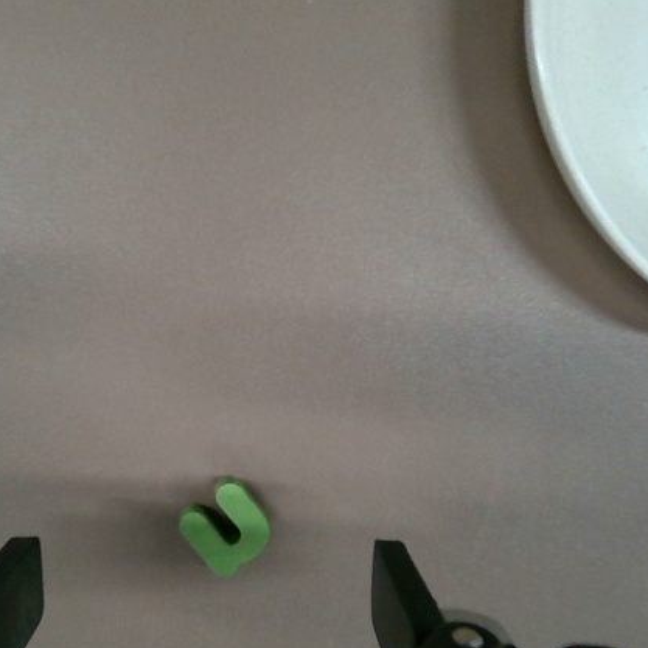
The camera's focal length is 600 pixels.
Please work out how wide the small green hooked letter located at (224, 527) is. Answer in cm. The estimated width of the small green hooked letter located at (224, 527) is 2.5 cm.
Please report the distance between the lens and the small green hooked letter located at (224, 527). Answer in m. The small green hooked letter located at (224, 527) lies at roughly 0.191 m from the camera.
